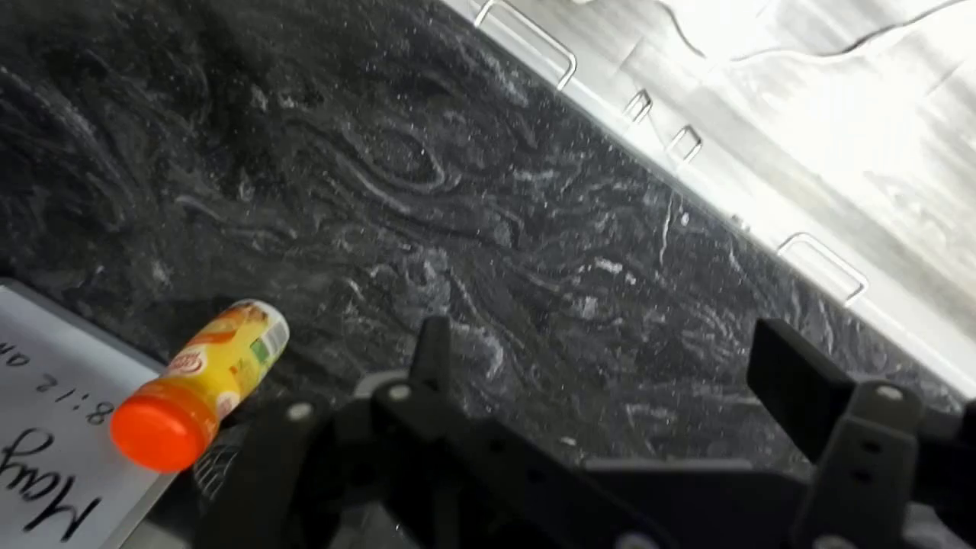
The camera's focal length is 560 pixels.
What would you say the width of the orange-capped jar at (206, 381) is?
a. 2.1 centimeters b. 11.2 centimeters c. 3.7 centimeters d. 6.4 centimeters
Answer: d
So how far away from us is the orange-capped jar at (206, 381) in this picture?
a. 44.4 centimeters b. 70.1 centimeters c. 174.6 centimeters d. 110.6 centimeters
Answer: a
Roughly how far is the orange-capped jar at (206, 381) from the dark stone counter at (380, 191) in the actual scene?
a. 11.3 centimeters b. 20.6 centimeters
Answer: b
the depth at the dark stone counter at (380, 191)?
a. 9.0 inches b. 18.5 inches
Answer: b
